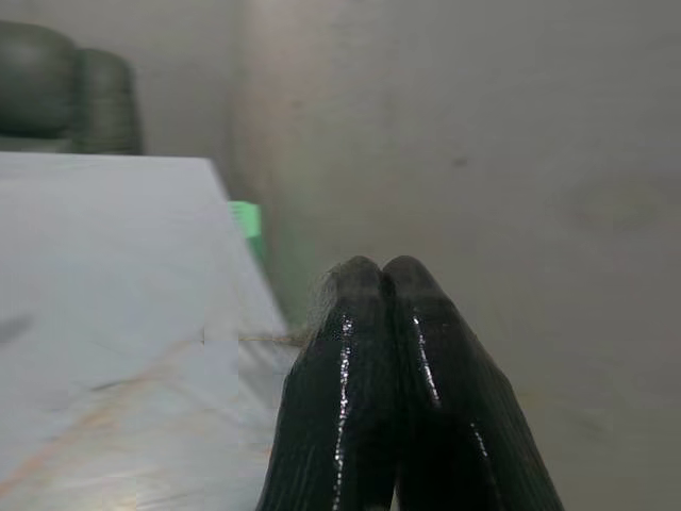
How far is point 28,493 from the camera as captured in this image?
0.182 m

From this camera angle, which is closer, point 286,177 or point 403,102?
point 403,102

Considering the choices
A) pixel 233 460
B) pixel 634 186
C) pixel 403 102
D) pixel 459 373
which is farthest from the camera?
pixel 403 102

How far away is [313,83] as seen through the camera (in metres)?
0.869

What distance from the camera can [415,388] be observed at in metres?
0.062

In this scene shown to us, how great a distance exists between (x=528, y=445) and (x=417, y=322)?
23 millimetres

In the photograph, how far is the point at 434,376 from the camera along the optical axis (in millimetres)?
62

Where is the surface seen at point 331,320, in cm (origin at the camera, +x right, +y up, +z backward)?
(-0.1, -1.1, -6.9)

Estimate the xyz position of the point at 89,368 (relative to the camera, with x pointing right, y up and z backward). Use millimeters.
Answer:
(-147, -70, -252)

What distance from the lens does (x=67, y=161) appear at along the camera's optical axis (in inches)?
34.26

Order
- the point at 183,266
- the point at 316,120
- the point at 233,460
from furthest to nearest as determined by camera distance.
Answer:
the point at 316,120 → the point at 183,266 → the point at 233,460

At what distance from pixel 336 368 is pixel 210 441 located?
6.99 inches

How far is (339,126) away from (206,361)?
1.991ft

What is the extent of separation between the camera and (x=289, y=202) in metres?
1.027

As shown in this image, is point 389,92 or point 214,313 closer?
point 214,313

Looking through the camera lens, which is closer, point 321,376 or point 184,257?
point 321,376

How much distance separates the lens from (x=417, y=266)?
0.091 metres

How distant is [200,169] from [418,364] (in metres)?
0.805

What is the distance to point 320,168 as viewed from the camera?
850 mm

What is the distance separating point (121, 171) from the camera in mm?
836

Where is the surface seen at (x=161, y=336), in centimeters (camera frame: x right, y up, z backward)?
(-11.9, -5.7, -28.4)

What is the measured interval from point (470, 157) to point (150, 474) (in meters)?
0.365
